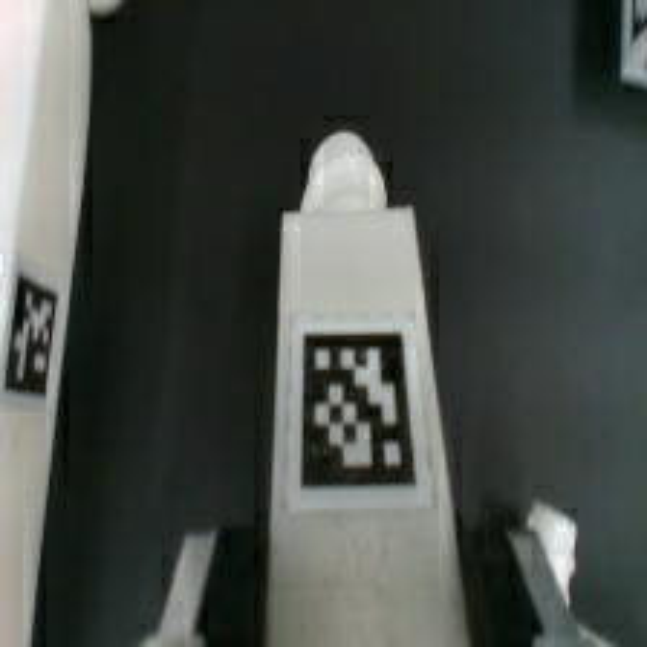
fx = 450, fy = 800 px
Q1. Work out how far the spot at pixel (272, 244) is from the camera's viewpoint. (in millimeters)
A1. 163 millimeters

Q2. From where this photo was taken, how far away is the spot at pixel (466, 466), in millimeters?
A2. 154 millimeters

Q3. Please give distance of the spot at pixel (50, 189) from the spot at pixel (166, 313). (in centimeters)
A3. 4.2 centimeters

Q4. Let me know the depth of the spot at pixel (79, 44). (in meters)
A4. 0.158 meters

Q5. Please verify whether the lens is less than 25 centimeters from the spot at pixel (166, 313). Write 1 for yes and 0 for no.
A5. 1

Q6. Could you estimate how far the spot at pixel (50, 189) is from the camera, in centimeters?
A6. 14.8 centimeters

